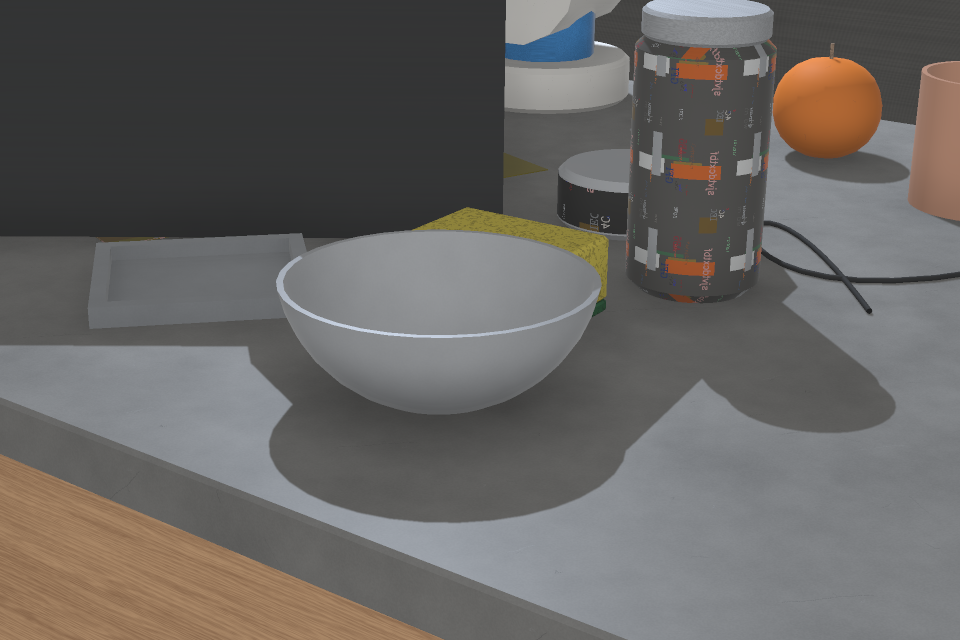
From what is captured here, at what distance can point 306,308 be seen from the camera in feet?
2.343

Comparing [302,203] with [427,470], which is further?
[302,203]

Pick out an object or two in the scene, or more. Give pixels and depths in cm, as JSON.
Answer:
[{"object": "jar", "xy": [699, 148], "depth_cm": 78.4}, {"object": "bowl", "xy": [438, 302], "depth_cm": 75.7}]

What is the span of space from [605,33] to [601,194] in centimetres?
68.0

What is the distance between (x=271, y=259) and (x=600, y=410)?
10.10 inches

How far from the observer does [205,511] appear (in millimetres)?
630

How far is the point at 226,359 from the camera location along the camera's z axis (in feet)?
2.432

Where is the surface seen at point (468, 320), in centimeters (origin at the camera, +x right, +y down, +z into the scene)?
(-0.6, 0.0, 75.3)

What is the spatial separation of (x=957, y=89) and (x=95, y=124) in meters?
0.505

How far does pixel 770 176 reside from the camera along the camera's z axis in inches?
41.34

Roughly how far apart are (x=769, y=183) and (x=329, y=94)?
316mm

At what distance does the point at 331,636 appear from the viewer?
177.1 centimetres

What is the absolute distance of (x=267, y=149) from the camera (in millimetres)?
894

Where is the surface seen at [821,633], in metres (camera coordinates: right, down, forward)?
(0.114, 0.104, 0.523)

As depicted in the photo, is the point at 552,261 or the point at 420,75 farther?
the point at 420,75

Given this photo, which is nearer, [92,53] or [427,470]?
[427,470]

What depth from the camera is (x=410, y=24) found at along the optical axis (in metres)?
0.870

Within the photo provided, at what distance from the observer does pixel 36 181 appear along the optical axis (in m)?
0.900
